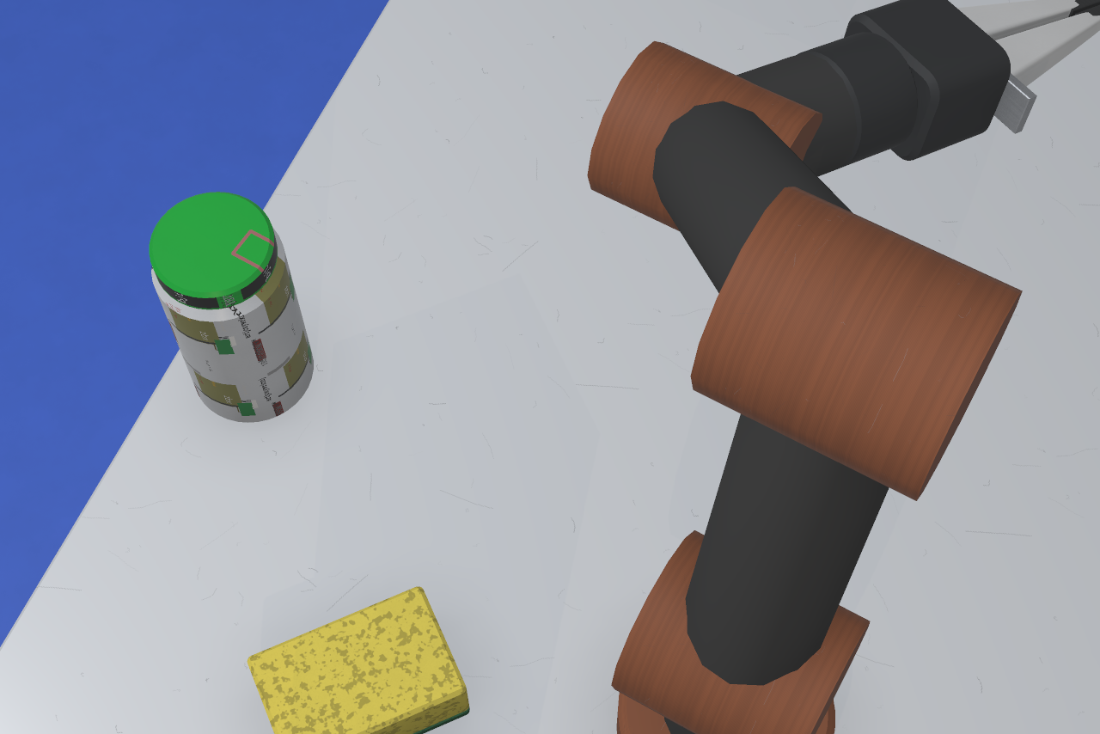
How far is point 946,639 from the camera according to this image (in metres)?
0.898

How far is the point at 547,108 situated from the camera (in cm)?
105.6

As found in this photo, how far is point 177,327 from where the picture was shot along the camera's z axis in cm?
87.8

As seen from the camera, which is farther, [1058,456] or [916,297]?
[1058,456]

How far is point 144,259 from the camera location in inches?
82.39

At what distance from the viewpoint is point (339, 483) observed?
942mm

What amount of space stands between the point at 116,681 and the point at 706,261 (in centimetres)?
39.0

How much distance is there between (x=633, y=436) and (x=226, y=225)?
0.246 m

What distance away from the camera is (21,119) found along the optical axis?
2191mm

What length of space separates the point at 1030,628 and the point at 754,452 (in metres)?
0.328

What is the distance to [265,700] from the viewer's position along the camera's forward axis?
848mm

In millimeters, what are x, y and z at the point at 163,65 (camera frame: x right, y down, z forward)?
(-484, -378, 2227)

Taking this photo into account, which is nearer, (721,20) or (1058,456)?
(1058,456)

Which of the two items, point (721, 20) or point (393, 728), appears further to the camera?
point (721, 20)

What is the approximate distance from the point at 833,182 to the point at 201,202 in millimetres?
373

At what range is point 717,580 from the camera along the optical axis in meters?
0.703

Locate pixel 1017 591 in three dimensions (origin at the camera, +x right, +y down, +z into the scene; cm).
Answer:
(23.9, 11.5, 90.9)
